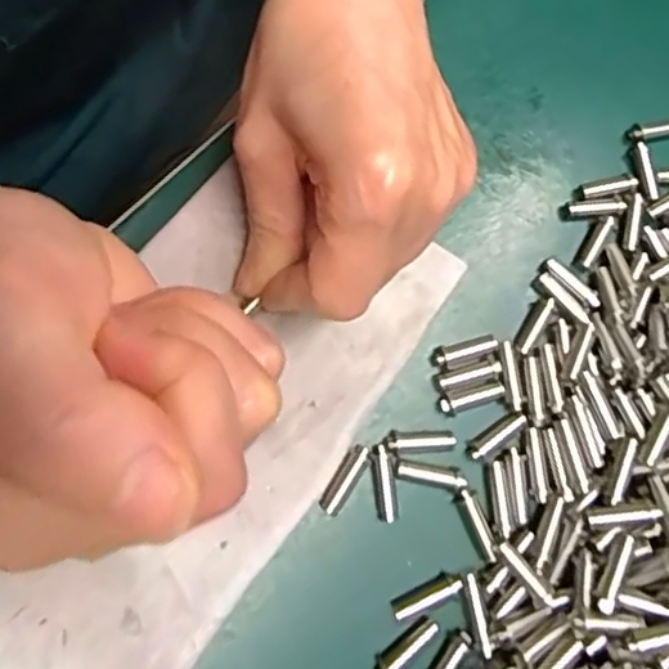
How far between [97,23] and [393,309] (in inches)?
5.35

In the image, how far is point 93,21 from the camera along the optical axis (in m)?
0.221

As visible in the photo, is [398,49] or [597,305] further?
[597,305]

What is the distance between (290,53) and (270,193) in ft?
0.139

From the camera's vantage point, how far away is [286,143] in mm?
201

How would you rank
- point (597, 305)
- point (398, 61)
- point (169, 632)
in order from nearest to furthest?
point (398, 61), point (169, 632), point (597, 305)

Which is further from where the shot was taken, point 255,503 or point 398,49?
point 255,503

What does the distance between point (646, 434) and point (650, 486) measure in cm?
1.5

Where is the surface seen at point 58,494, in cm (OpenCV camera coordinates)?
(-4.4, 2.3, 12.6)

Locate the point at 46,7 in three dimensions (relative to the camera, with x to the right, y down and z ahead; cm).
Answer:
(-8.1, -9.2, 19.0)

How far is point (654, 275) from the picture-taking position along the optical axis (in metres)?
0.247

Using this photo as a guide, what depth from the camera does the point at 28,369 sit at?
0.396ft

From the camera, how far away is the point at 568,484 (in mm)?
240

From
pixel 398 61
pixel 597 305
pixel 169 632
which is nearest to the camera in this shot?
pixel 398 61

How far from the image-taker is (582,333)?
243 millimetres

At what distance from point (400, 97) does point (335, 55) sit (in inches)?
0.81

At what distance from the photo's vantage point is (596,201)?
0.823 ft

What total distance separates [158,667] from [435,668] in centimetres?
7.6

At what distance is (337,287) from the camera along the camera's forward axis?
195 millimetres

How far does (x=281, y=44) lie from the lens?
18.9 centimetres

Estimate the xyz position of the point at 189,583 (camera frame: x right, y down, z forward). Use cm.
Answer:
(-4.0, 6.4, 22.5)

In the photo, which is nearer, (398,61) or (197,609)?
(398,61)

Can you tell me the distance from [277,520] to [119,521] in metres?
0.106
